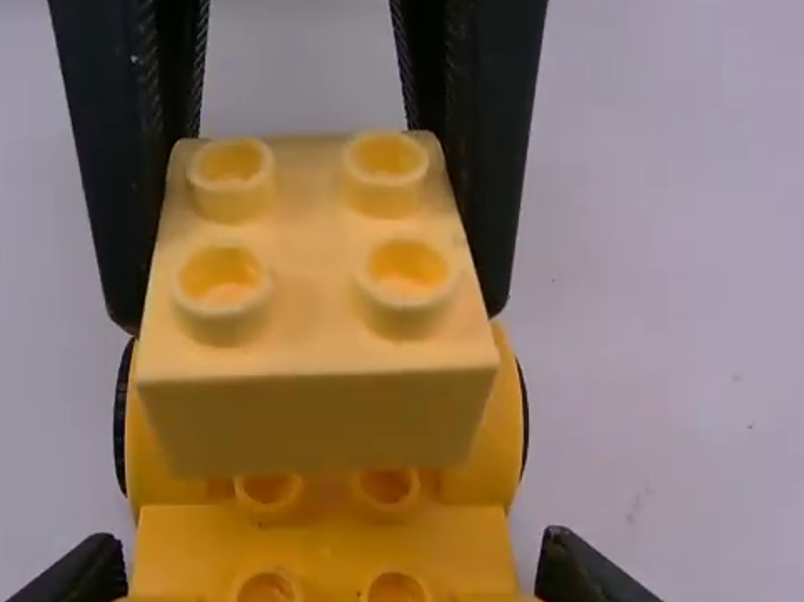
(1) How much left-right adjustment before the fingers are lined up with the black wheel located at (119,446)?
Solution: 1.2 inches to the left
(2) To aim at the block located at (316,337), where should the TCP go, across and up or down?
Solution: 0.1 inches to the left, 1.8 inches up
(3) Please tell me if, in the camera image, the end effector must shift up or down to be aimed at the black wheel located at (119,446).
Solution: up
